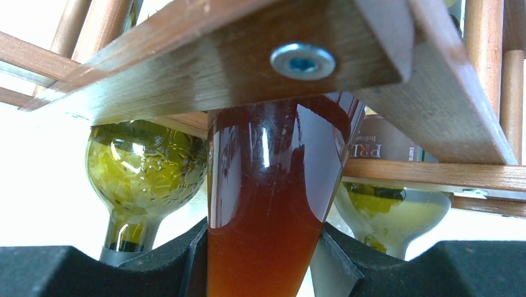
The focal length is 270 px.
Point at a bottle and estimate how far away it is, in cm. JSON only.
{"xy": [275, 138], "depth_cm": 8.3}
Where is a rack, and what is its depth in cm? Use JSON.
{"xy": [185, 66], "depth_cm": 5.3}
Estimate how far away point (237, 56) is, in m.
0.047
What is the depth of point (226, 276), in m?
0.101
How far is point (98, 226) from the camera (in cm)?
24.2
